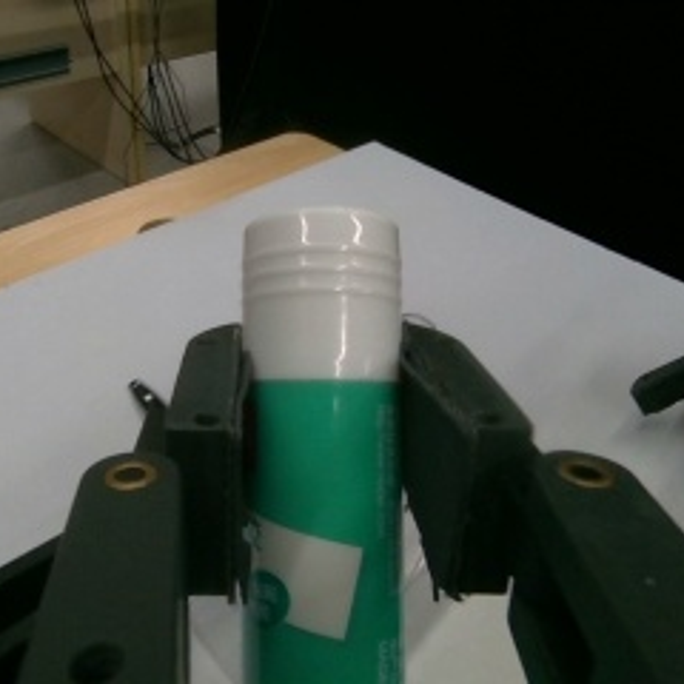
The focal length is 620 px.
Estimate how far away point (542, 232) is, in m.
0.526
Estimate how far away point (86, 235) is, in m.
0.511
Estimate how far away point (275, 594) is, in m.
0.076
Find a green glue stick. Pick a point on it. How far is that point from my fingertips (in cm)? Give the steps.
Where the fingertips would meet: at (306, 383), depth ≈ 11.4 cm
Green glue stick: at (323, 249), depth ≈ 8.0 cm
Ahead = object depth − fingertip depth = 8.0 − 11.4 = -3.4 cm
Right of the fingertips ≈ -0.1 cm
Down from the fingertips ≈ -1.9 cm
Total distance = √(ahead² + right² + down²) = √((-3.4)² + (-0.1)² + (-1.9)²) = 3.9 cm
